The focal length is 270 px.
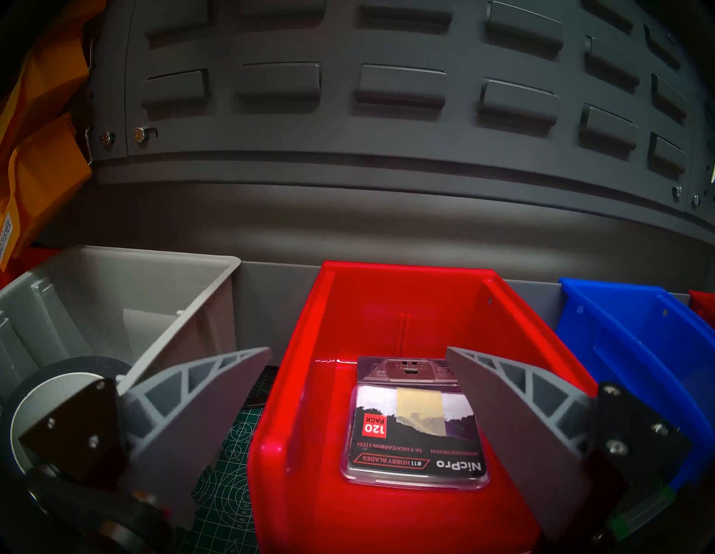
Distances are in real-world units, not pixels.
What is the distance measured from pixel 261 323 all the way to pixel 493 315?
142 millimetres

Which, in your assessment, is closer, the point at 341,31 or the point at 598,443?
the point at 598,443

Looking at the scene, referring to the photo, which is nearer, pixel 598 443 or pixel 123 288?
pixel 598 443

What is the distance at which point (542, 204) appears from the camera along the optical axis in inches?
6.89

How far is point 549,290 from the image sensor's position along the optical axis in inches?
6.33

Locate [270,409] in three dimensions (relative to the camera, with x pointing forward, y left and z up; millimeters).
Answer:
(72, 24, -37)

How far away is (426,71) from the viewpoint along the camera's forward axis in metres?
0.14

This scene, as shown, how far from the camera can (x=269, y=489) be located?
0.06 metres

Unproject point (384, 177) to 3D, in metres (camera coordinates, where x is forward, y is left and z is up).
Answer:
(0.173, -0.018, 0.065)

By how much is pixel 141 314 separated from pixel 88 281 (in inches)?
1.86

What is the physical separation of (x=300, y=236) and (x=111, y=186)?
0.562 feet

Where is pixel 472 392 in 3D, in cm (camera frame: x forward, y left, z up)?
(8.9, -4.0, -3.9)

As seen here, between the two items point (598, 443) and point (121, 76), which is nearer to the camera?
point (598, 443)

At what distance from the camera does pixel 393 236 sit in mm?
281

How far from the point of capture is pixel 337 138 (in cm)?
16.1

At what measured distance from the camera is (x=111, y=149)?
0.17 m

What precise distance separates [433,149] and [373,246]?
138 millimetres

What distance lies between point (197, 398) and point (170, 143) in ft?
0.59

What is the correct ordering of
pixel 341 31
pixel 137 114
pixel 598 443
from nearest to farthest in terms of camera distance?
pixel 598 443 → pixel 341 31 → pixel 137 114

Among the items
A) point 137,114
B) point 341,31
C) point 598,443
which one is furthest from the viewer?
point 137,114

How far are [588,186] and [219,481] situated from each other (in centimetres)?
34.5

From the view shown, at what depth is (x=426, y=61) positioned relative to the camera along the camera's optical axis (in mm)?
141

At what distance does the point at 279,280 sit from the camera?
165mm
